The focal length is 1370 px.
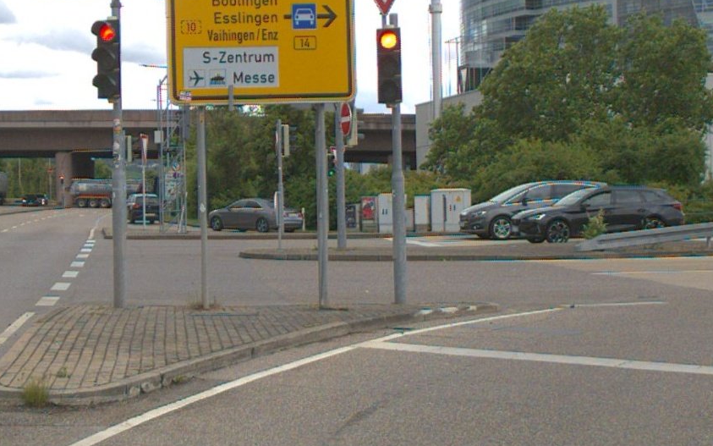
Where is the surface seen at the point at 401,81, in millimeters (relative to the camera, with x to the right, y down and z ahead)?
(547, -1666, 16992)

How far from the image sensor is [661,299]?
1913 centimetres

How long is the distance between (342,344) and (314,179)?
47.5 m

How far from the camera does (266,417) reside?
924 centimetres

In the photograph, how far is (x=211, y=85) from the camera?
16.2 m

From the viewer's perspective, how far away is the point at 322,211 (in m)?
61.0

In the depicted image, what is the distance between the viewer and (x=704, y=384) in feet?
35.9

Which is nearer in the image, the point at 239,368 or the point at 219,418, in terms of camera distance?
the point at 219,418

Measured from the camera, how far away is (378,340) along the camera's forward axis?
532 inches

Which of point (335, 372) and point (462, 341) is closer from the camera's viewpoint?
point (335, 372)

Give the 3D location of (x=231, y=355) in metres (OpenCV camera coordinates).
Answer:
(-1.06, 1.06, 11.50)

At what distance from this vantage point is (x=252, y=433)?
8656 millimetres

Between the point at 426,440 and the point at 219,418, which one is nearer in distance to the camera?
the point at 426,440

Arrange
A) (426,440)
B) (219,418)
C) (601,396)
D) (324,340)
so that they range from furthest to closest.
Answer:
(324,340), (601,396), (219,418), (426,440)

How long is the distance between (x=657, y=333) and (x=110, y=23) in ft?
23.0

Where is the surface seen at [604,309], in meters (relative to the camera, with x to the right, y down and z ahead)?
(3.15, 1.05, 17.81)

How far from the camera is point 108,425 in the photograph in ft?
28.8

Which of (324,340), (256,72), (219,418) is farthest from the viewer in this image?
(256,72)

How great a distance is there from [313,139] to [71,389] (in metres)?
55.2

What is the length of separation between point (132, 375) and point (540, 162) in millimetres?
48810

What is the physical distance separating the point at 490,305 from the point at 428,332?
2.93 m

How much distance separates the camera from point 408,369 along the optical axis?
38.3 ft

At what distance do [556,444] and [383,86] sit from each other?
8860 millimetres
